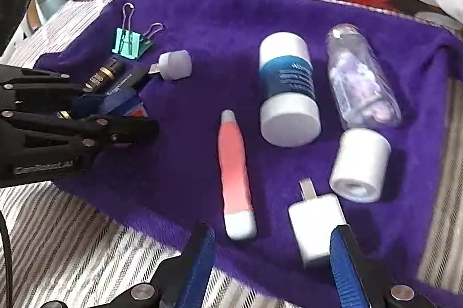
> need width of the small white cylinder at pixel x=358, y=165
Around 0.029 metres across.
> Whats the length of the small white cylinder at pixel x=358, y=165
It's about 0.041 metres long.
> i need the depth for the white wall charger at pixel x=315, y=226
I'd say 0.147 metres.
